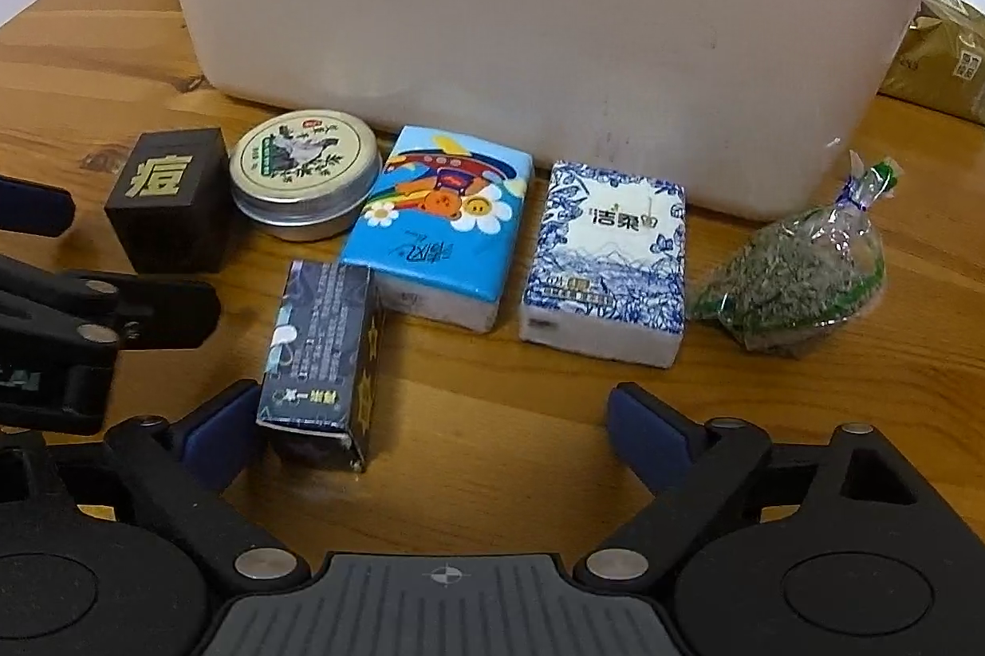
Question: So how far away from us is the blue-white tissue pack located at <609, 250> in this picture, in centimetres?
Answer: Looks like 17.0 centimetres.

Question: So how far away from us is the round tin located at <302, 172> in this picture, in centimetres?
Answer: Looks like 19.2 centimetres.

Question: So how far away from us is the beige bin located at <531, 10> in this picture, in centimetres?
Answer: Looks like 16.2 centimetres.

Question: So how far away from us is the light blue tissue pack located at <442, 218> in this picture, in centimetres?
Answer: Looks like 17.8 centimetres.

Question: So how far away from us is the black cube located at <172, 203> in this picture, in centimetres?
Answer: Looks like 16.8 centimetres.

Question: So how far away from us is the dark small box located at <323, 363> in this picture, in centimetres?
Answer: Looks like 14.2 centimetres.

